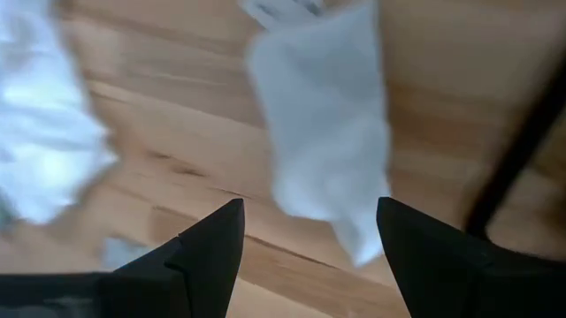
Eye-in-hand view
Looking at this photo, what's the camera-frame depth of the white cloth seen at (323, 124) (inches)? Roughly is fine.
7 in
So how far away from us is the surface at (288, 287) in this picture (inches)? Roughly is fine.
9 in
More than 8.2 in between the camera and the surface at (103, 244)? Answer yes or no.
yes
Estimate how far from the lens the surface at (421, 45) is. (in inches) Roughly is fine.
7 in
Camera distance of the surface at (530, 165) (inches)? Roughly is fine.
7 in
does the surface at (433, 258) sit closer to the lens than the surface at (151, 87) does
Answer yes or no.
yes
